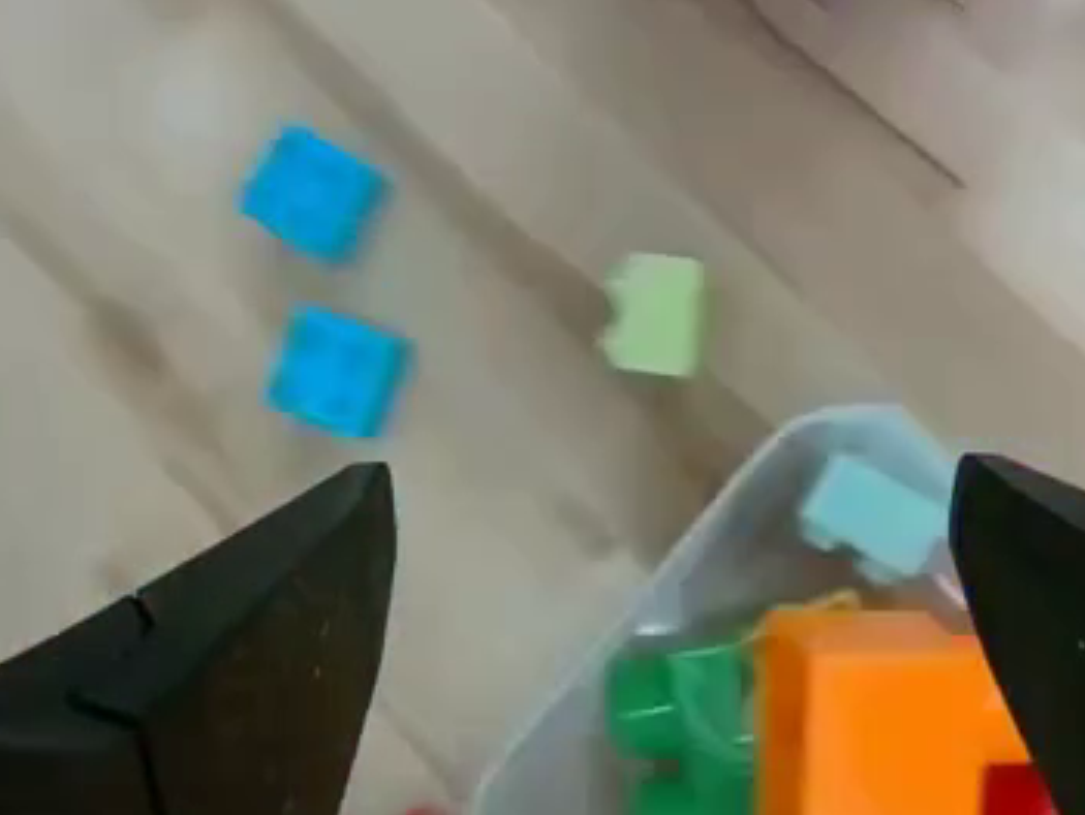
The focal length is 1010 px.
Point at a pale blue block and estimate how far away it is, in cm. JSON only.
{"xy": [863, 515], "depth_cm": 25.1}
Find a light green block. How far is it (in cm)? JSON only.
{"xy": [649, 345], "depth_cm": 26.8}
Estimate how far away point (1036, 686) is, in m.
0.090
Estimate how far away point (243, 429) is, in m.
0.318
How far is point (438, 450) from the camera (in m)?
0.308
